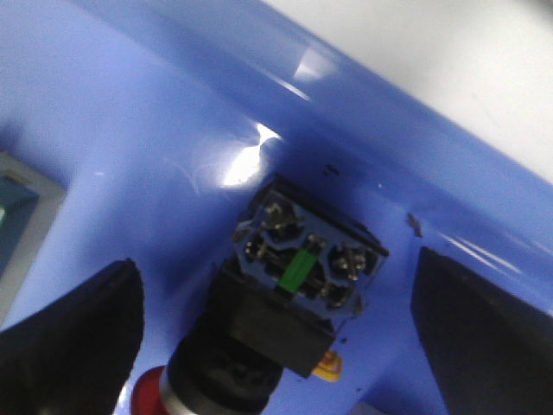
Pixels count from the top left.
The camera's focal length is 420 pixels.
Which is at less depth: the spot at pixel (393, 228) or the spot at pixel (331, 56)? The spot at pixel (331, 56).
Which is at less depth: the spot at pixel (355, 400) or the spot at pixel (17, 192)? The spot at pixel (17, 192).
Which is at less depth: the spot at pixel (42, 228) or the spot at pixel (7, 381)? The spot at pixel (7, 381).
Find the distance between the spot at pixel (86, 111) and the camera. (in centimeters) 13.1 centimeters.
